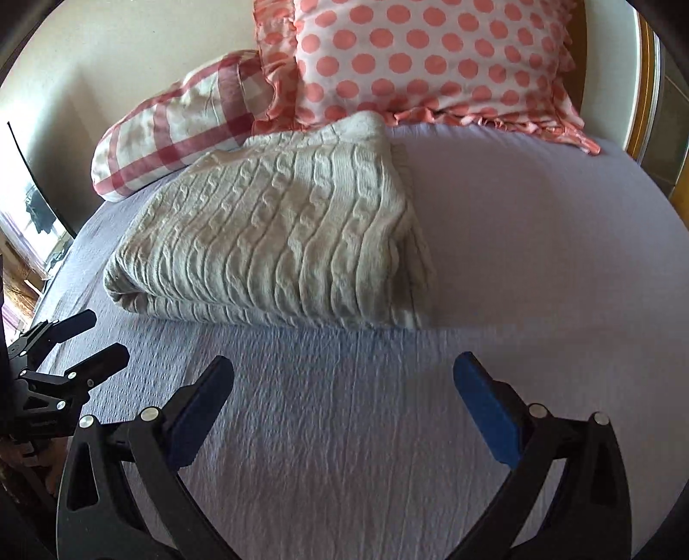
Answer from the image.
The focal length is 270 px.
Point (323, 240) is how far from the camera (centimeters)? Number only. 11.4
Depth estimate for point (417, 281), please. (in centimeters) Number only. 12.1
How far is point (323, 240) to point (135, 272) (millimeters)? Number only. 126
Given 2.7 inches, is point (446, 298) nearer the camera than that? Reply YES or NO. NO
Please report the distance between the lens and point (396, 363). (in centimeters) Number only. 12.9
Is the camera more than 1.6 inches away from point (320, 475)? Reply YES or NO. YES
